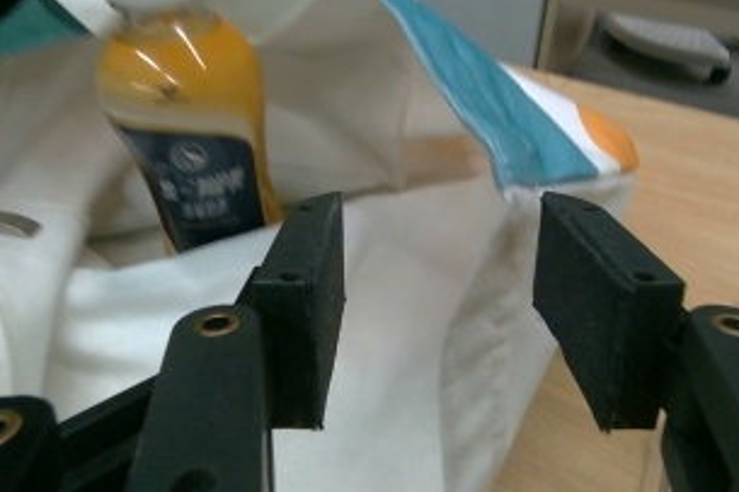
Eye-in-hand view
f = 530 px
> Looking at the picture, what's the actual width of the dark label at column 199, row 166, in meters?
0.044 meters wide.
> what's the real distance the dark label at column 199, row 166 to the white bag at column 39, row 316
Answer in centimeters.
Looks like 8.4 centimeters.
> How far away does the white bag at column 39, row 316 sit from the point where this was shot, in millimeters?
The camera is 202 millimeters from the white bag at column 39, row 316.
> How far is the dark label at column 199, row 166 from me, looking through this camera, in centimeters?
Somewhere near 20.9 centimeters.
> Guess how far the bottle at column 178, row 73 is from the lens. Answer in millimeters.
About 185 millimeters.
